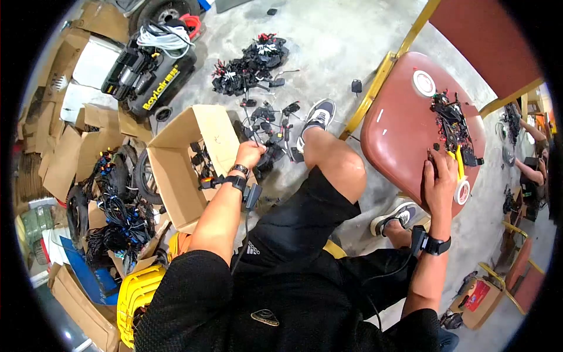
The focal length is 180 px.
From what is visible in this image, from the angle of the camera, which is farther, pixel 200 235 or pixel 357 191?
pixel 357 191

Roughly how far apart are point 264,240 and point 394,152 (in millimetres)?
345

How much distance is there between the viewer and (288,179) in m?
0.836

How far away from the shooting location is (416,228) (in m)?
0.314

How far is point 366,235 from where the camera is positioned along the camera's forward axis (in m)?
0.799

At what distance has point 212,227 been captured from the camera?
1.052 ft

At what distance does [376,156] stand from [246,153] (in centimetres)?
33.1

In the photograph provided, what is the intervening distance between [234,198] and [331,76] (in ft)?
2.428

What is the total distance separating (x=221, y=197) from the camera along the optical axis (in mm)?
376

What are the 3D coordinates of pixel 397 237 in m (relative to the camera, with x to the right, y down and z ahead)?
(0.414, 0.216, 0.552)

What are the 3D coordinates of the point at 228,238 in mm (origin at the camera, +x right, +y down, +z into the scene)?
(-116, 119, 335)

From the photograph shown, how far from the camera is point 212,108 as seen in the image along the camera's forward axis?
61.7 cm

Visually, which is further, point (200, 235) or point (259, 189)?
point (259, 189)

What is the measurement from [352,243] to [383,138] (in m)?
0.635

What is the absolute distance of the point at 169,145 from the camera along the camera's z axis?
0.696m

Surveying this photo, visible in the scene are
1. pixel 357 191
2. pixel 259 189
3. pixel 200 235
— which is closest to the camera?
pixel 200 235

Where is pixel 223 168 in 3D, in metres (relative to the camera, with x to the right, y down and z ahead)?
(-0.212, -0.037, 0.581)

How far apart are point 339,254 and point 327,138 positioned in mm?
402

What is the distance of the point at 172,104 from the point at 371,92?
1.077 meters

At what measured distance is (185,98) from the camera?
0.871 meters

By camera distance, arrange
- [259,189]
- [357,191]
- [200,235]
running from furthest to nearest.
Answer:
[259,189], [357,191], [200,235]

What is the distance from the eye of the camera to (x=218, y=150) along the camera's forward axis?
0.589m
